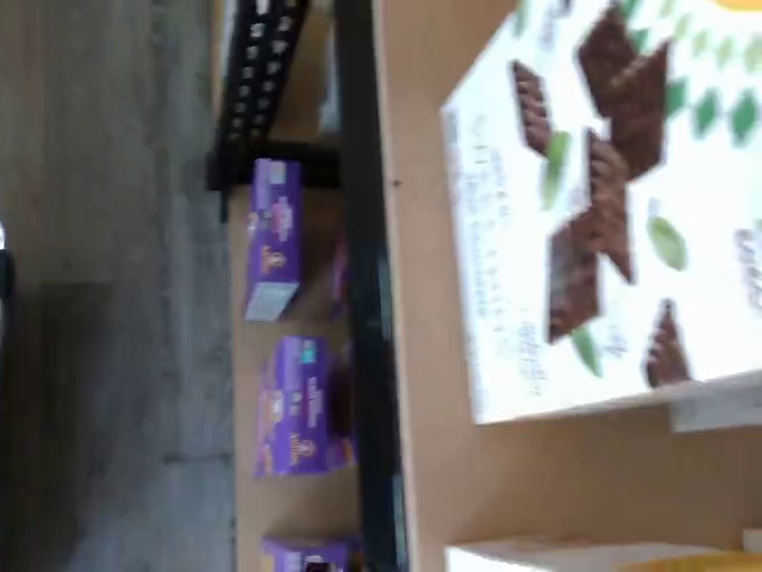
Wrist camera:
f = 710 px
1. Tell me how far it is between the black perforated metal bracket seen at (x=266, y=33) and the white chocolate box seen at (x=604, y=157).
56.9cm.
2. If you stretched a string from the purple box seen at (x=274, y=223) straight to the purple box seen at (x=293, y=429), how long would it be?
22.2cm.
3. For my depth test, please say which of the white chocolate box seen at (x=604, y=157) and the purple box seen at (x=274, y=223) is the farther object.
The purple box.
